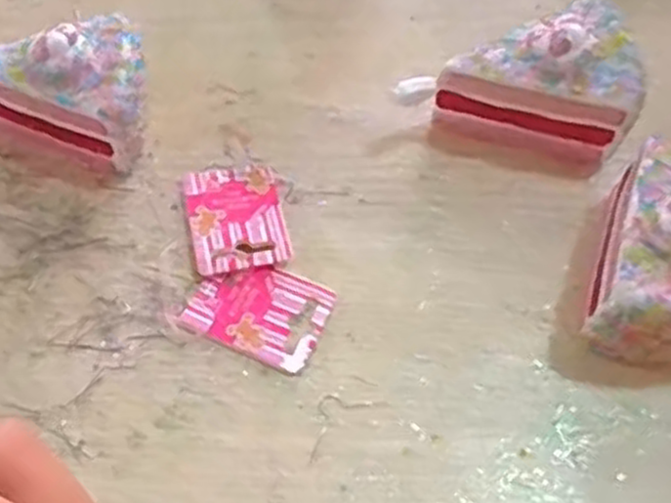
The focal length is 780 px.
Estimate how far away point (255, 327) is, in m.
0.347
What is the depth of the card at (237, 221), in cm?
37.0
